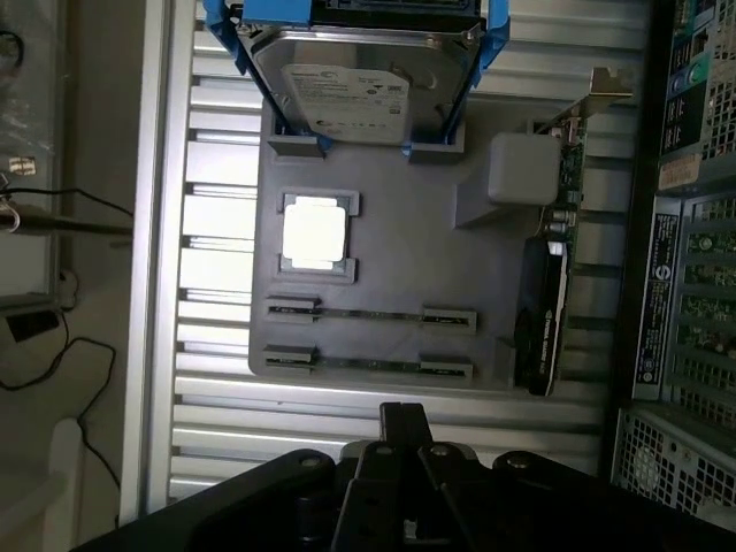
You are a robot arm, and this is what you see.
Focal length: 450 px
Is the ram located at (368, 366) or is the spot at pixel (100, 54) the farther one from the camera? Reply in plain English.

From the camera's viewpoint, the farther of the ram located at (368, 366) and the spot at pixel (100, 54) is the spot at pixel (100, 54).

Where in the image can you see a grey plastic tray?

(391, 230)

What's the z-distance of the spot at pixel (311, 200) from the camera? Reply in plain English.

The estimated depth of the spot at pixel (311, 200) from the camera is 0.315 meters.

